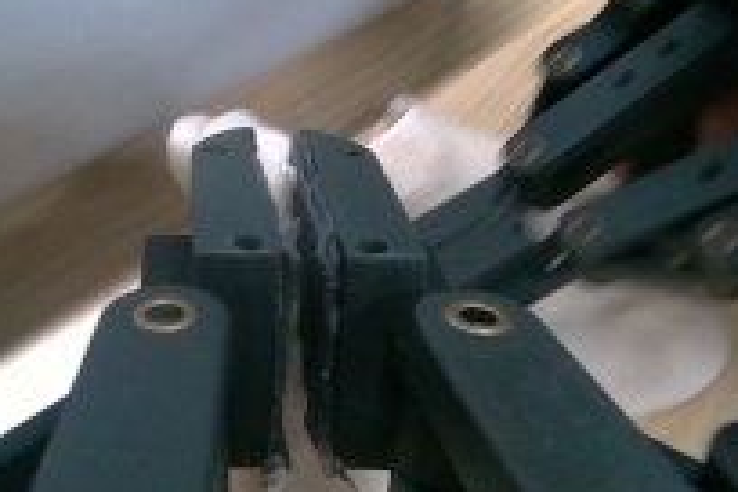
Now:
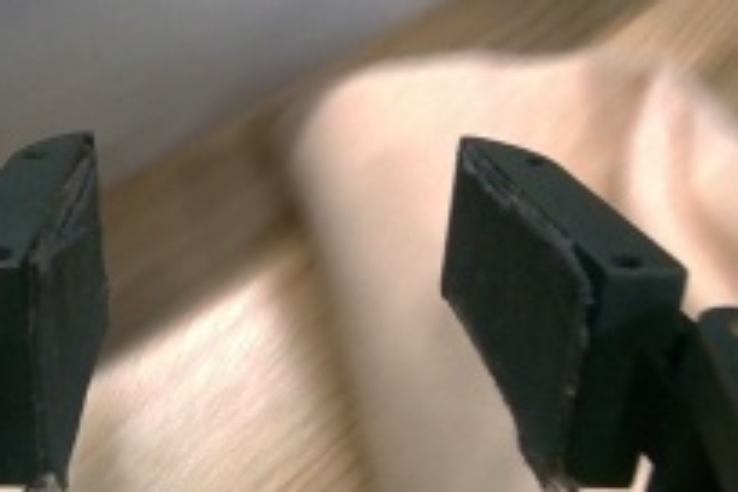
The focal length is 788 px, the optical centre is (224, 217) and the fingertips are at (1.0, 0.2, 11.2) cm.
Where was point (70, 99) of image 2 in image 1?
[19, 103]
